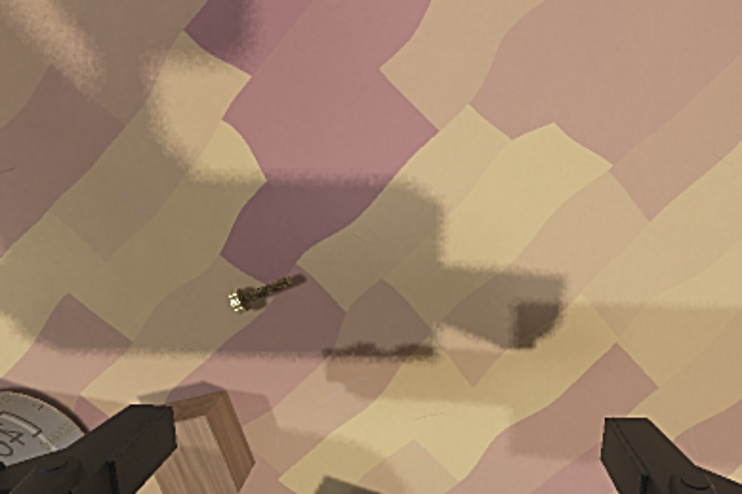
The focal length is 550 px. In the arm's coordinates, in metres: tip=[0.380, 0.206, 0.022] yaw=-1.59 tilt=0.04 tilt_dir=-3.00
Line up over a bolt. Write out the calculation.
Bolt: pixel (248, 296)
Going straight down, the gripper lands at: (400, 354)
Offset right in the image ~ -0.044 m
Offset up in the image ~ 0.019 m
Image right, in the arm's axes = (cos(yaw), sin(yaw)) = (cos(-1.59), sin(-1.59)) = (-0.019, -1.000)
Image up, in the arm's axes = (-sin(yaw), cos(yaw)) = (1.000, -0.019)
Move = offset right * image right + offset up * image up = -0.044 * (-0.019, -1.000) + 0.019 * (1.000, -0.019) = (0.020, 0.044) m
Goal = tip + move = (0.380, 0.206) + (0.020, 0.044) = (0.400, 0.250) m
Distance to move = sqrt(0.020**2 + 0.044**2) = 0.048 m
Lined up before moving (within 0.02 m)? 0.048 >= 0.02, so no
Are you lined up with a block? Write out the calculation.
Block: pixel (205, 452)
Going straight down, the gripper lands at: (400, 354)
Offset right in the image ~ -0.057 m
Offset up in the image ~ -0.026 m
Image right, in the arm's axes = (cos(yaw), sin(yaw)) = (cos(-1.59), sin(-1.59)) = (-0.019, -1.000)
Image up, in the arm's axes = (-sin(yaw), cos(yaw)) = (1.000, -0.019)
Move = offset right * image right + offset up * image up = -0.057 * (-0.019, -1.000) + (-0.026) * (1.000, -0.019) = (-0.025, 0.057) m
Goal = tip + move = (0.380, 0.206) + (-0.025, 0.057) = (0.355, 0.263) m
Distance to move = sqrt((-0.025)**2 + 0.057**2) = 0.062 m
Lined up (within 0.02 m)? 0.062 >= 0.02, so no
